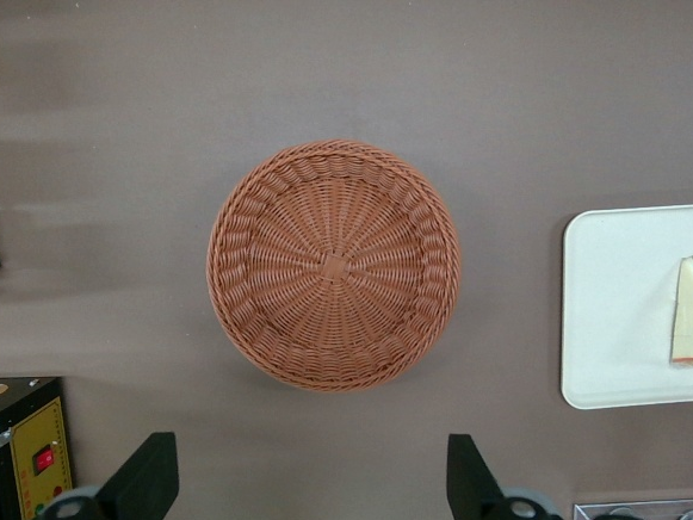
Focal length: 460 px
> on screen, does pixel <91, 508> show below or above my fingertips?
Pixel <91, 508> appears below the fingertips in the 2D image.
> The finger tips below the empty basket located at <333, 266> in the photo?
Yes.
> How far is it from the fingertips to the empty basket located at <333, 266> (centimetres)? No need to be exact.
42 centimetres in a straight line.
